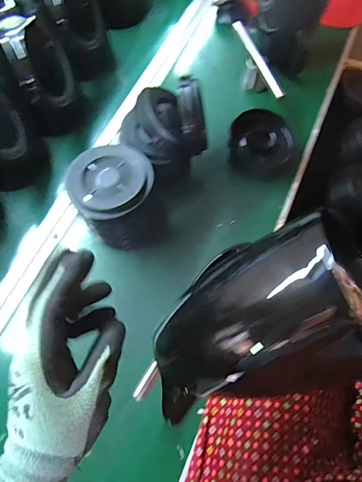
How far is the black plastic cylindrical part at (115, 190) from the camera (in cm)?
56.7
